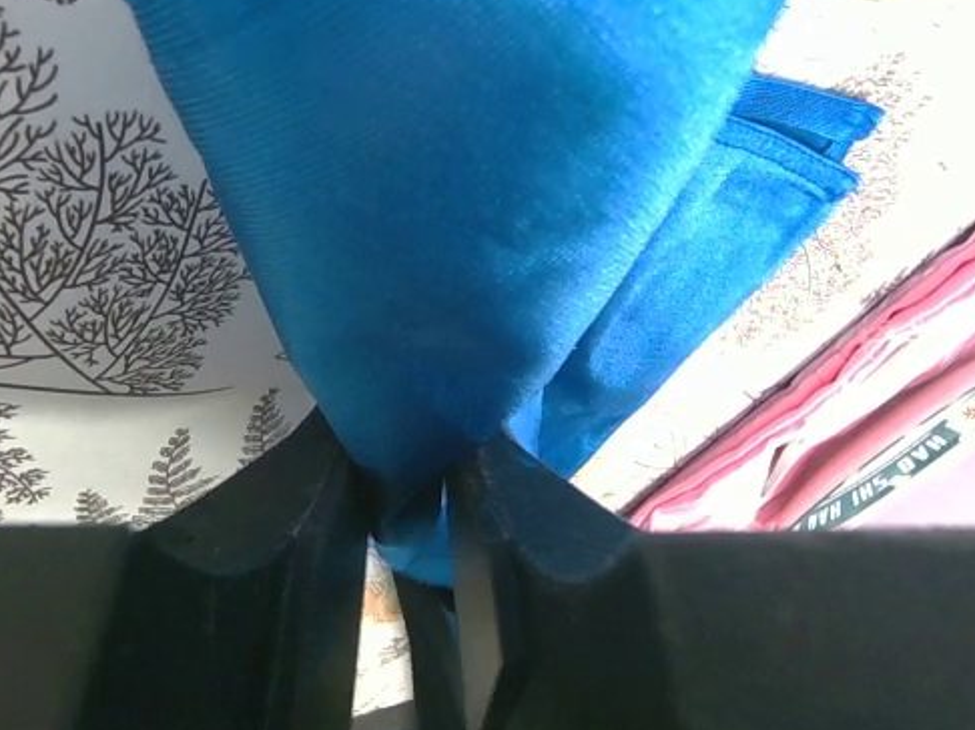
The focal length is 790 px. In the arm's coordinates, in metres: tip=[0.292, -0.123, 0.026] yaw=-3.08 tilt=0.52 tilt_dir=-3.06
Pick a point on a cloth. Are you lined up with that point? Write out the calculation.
Cloth: pixel (454, 39)
Going straight down, the gripper lands at: (379, 352)
Offset right in the picture ~ 0.001 m
Offset up in the picture ~ 0.080 m
Picture right, in the arm's axes = (cos(yaw), sin(yaw)) = (cos(-3.08), sin(-3.08)) = (-0.998, -0.062)
Picture up, in the arm's axes = (-sin(yaw), cos(yaw)) = (0.062, -0.998)
Move = offset right * picture right + offset up * picture up = 0.001 * (-0.998, -0.062) + 0.080 * (0.062, -0.998) = (0.004, -0.080) m
Goal = tip + move = (0.292, -0.123) + (0.004, -0.080) = (0.296, -0.203) m
Distance to move = sqrt(0.004**2 + (-0.080)**2) = 0.080 m
Lined up (within 0.02 m)? 0.080 >= 0.02, so no
